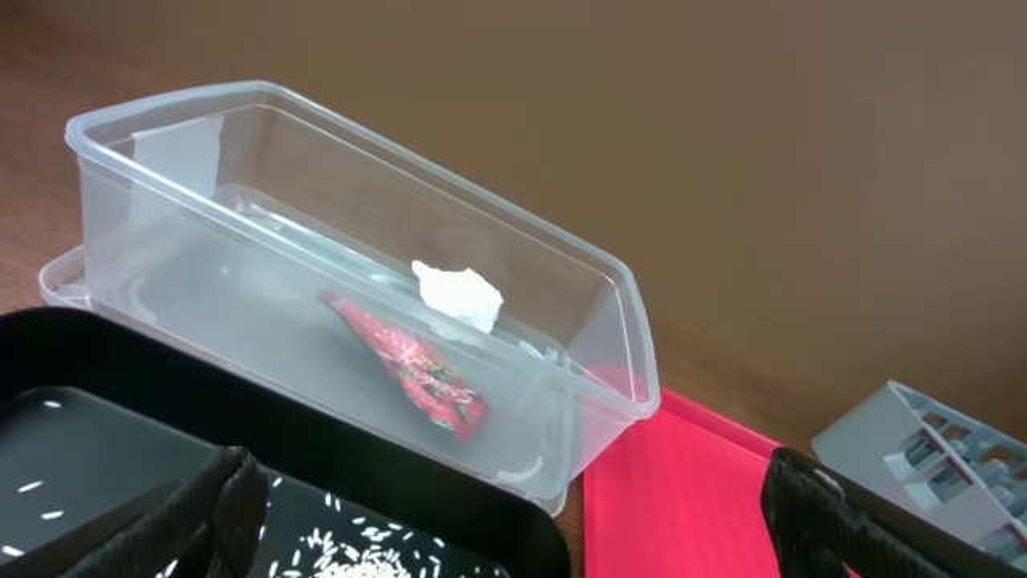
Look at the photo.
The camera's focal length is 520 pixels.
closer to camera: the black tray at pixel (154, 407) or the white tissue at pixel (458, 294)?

black tray

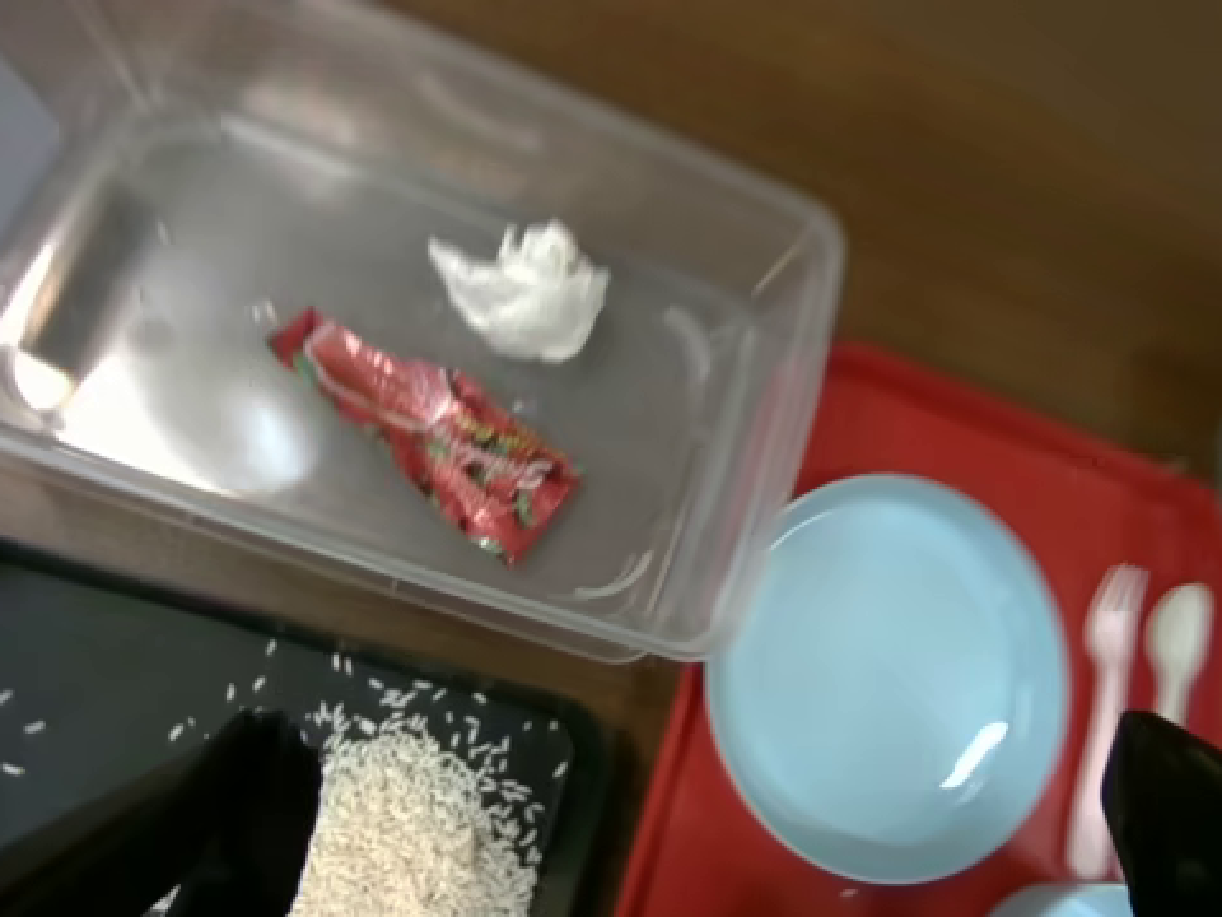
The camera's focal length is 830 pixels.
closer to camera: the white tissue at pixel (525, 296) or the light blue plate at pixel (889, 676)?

white tissue

